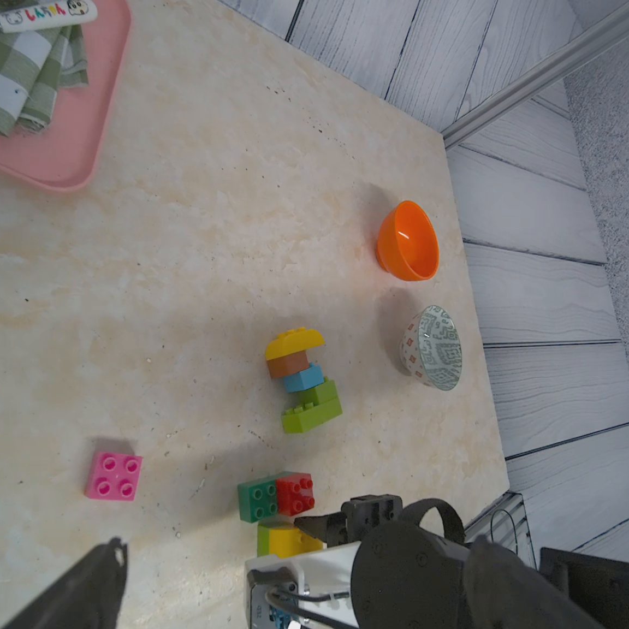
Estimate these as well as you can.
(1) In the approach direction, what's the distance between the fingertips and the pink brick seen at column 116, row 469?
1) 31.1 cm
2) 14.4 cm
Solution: 2) 14.4 cm
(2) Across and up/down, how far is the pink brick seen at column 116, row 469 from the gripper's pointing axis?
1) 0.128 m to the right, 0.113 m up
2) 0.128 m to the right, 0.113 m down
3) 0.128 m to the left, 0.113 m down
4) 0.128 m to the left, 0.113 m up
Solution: 3) 0.128 m to the left, 0.113 m down
